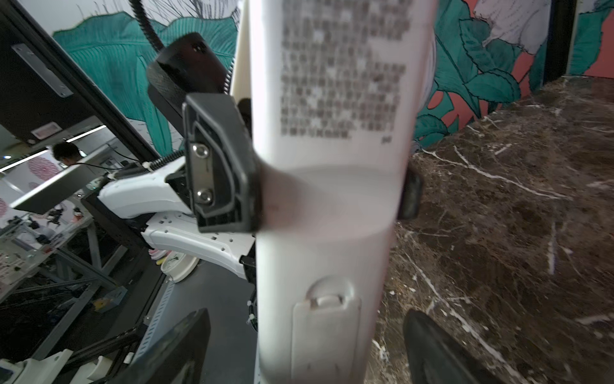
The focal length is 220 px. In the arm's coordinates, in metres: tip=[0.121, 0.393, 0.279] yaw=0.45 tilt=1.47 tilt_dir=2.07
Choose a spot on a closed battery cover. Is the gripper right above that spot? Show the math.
Closed battery cover: pixel (325, 332)
Spot straight below the gripper: (301, 322)
Error right in the picture ≈ 0.014 m
Error up in the picture ≈ -0.011 m
Picture right, in the arm's axes = (cos(yaw), sin(yaw)) = (cos(0.45), sin(0.45)) = (0.900, 0.435)
Picture up, in the arm's axes = (-sin(yaw), cos(yaw)) = (-0.435, 0.900)
Move = error right × picture right + error up × picture up = 0.014 × (0.900, 0.435) + (-0.011) × (-0.435, 0.900) = (0.017, -0.004) m
Target = tip + move = (0.121, 0.393) + (0.017, -0.004) = (0.138, 0.389) m
Distance to move = √(0.017² + (-0.004)²) = 0.017 m
Lined up (within 0.02 m)? 0.017 < 0.02, so yes
